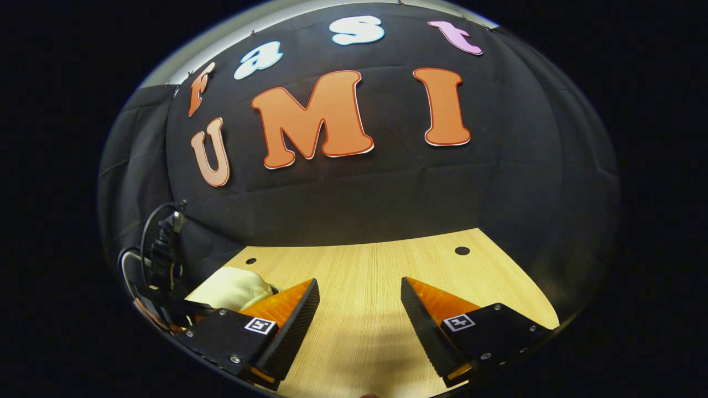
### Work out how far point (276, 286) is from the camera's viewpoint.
48.0 cm

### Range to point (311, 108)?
45.1 cm

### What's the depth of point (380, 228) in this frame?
62.4 cm

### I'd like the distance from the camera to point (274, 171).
55.5 cm

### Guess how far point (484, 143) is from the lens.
43.7 cm

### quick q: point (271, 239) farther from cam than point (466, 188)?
yes

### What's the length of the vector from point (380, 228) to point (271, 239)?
46.5 cm

